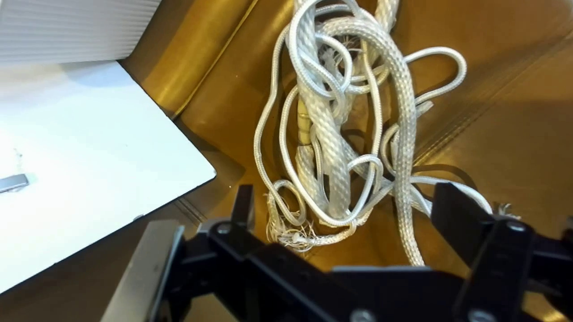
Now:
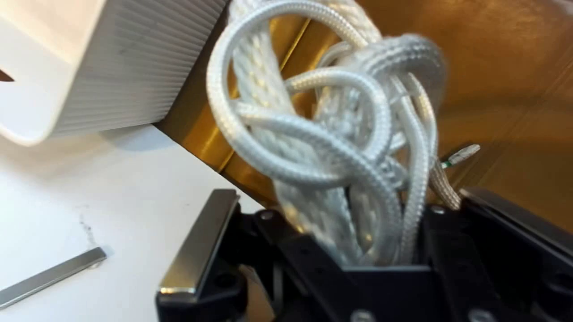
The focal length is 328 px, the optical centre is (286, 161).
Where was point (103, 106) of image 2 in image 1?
[40, 39]
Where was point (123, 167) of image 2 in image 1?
[72, 100]
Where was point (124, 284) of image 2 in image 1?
[39, 210]
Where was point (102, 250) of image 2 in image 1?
[25, 177]
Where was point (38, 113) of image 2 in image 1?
out of view
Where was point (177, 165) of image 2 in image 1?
[128, 105]
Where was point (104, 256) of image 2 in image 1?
[26, 182]
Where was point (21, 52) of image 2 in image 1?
out of view
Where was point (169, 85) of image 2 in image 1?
[126, 23]
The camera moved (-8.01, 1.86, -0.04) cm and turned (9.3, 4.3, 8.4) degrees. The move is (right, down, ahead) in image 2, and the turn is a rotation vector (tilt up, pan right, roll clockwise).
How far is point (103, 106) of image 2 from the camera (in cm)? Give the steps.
In image 1: (40, 39)
Lens distortion: small
With the camera's turn undone = (40, 39) rotated by (-9.3, -4.3, -8.4) degrees = (-2, 130)
Disparity in x = -2 - 103 = -105 px
Pixels from centre = -2 - 286 = -288 px
Depth = (focal length * move right - pixels from centre * move ahead) / disparity = (328 * (-8.01) - (-288) * (-0.04)) / (-105) = (-2627.28 - 11.52) / (-105) = -2638.8 / (-105) = 25.1 cm
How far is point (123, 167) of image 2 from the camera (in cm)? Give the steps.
In image 1: (72, 100)
Lens distortion: small
With the camera's turn undone = (72, 100) rotated by (-9.3, -4.3, -8.4) degrees = (34, 187)
Disparity in x = 34 - 123 = -89 px
Pixels from centre = 34 - 286 = -252 px
Depth = (focal length * move right - pixels from centre * move ahead) / disparity = (328 * (-8.01) - (-252) * (-0.04)) / (-89) = (-2627.28 - 10.08) / (-89) = -2637.36 / (-89) = 29.6 cm
